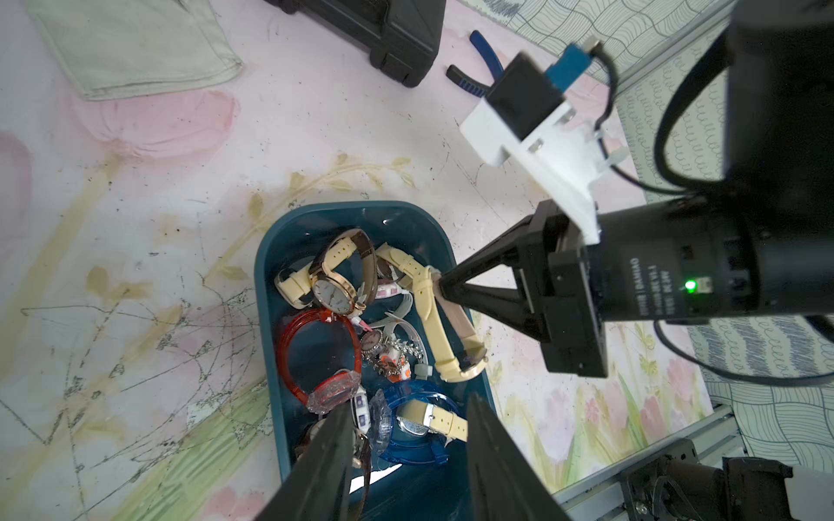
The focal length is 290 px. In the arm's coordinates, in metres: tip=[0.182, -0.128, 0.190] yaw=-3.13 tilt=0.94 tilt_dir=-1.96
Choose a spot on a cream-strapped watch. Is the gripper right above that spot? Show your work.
Cream-strapped watch: at (427, 297)
Where the gripper would land: (322, 394)
Error right in the picture ≈ 0.058 m
Error up in the picture ≈ 0.061 m
Picture right, in the arm's axes = (cos(yaw), sin(yaw)) = (cos(-3.13), sin(-3.13)) = (-1.000, -0.012)
Picture up, in the arm's axes = (-sin(yaw), cos(yaw)) = (0.012, -1.000)
Move = error right × picture right + error up × picture up = 0.058 × (-1.000, -0.012) + 0.061 × (0.012, -1.000) = (-0.057, -0.062) m
Goal = tip + move = (0.182, -0.128) + (-0.057, -0.062) = (0.125, -0.190) m
Distance to move = √((-0.057)² + (-0.062)²) = 0.084 m
Lined up (within 0.02 m)? 0.084 ≥ 0.02, so no
